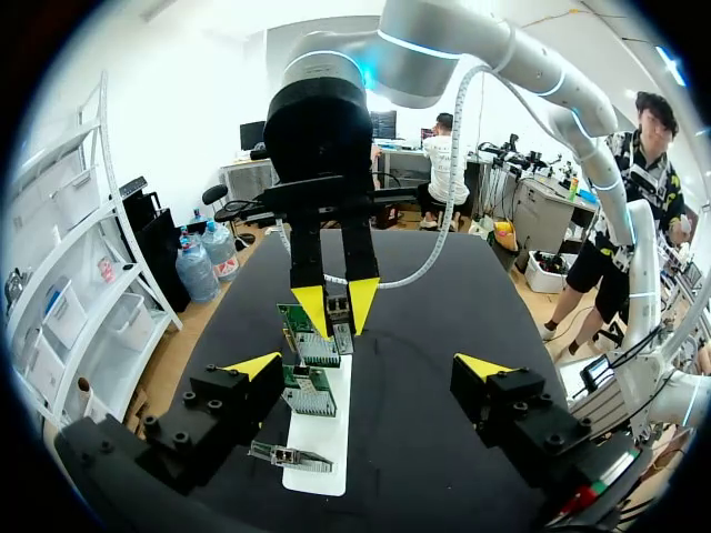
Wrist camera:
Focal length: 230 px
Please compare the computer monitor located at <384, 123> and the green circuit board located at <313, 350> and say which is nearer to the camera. The green circuit board.
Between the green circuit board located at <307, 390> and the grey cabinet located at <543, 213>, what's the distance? 198.2 cm.
